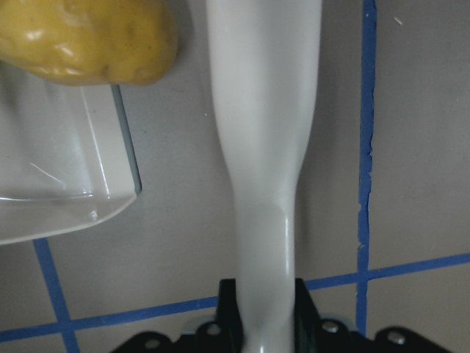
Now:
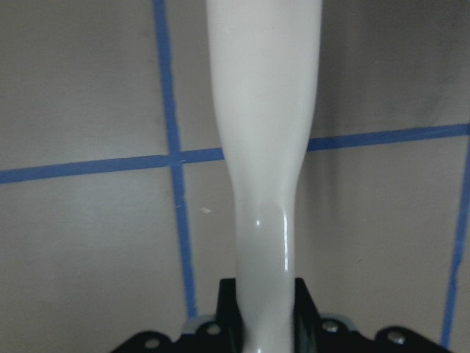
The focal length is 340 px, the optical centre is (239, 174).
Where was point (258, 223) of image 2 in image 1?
moved
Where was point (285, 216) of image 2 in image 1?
moved
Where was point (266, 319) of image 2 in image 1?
moved
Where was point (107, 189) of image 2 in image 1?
out of view
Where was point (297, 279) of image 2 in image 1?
on the gripper
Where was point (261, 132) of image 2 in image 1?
moved
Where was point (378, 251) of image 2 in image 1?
out of view
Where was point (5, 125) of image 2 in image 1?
out of view
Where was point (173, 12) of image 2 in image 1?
out of view
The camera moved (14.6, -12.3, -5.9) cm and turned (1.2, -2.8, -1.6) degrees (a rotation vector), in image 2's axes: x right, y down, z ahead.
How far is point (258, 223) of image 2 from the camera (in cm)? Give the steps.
In image 1: it moved, so can't triangulate
Depth ≈ 12.5 cm
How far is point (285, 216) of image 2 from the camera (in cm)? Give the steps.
In image 1: it moved, so can't triangulate
Depth ≈ 12.6 cm
